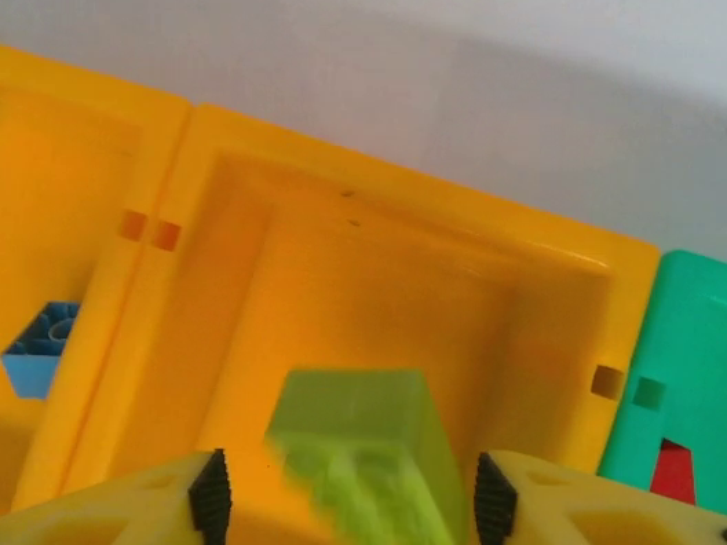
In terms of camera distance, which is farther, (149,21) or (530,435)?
(149,21)

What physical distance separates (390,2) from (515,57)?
54 mm

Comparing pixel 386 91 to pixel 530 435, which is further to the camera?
pixel 386 91

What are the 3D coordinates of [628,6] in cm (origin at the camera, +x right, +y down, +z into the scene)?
(10.3, -10.3, 21.3)

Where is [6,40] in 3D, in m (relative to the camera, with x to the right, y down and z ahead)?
(-0.147, -0.096, 0.216)

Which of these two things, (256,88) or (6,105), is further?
(256,88)

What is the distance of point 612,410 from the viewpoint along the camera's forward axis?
0.128m

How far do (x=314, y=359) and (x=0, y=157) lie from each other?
148mm

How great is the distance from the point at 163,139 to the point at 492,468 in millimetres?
106

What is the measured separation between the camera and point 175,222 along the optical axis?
13.1 centimetres

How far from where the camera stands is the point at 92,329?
130 mm

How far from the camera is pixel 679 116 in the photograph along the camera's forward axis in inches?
8.28

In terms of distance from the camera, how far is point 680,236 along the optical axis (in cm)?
20.8

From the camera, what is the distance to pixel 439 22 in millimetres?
214

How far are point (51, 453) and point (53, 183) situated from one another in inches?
4.77

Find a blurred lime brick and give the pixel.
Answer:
(355, 421)

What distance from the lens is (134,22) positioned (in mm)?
215

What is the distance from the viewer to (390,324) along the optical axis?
0.668 feet
